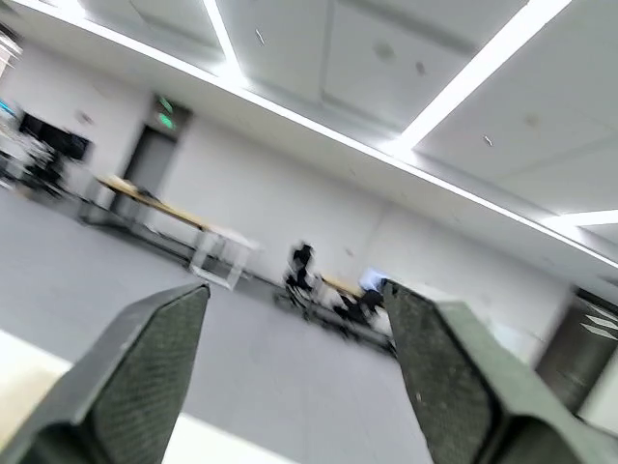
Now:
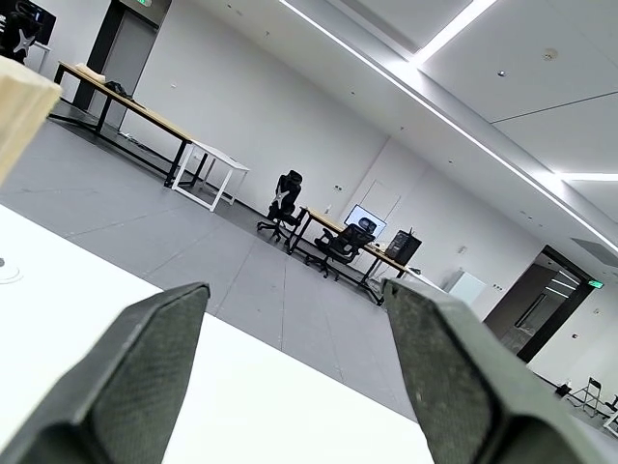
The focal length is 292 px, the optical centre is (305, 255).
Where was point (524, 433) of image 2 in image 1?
on the gripper
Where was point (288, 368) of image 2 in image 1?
out of view
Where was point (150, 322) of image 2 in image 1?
on the gripper
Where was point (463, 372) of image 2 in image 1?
on the gripper
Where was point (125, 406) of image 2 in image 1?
on the gripper
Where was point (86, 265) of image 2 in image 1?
hidden
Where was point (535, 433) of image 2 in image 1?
on the gripper
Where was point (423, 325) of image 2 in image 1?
on the gripper
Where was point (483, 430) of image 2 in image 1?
on the gripper
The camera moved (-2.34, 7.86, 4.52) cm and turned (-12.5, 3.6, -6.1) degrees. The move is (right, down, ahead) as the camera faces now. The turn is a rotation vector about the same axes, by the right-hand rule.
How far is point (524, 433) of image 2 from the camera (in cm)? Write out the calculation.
In image 1: it moves with the camera, so can't triangulate
Depth by eye ≈ 4.9 cm
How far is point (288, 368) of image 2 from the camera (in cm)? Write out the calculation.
In image 1: out of view, so can't triangulate
Depth by eye ≈ 41.7 cm
